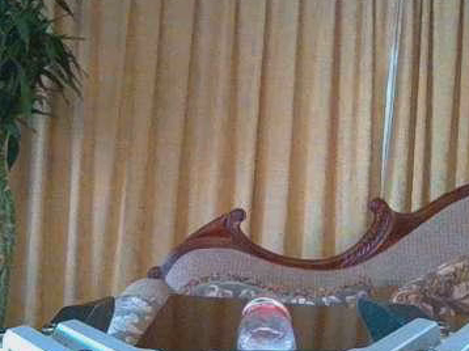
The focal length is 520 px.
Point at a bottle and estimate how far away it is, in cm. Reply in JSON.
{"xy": [266, 330], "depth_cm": 58.2}
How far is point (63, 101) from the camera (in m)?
2.637
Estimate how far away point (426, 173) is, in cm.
256.4
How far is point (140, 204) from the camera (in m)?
2.630
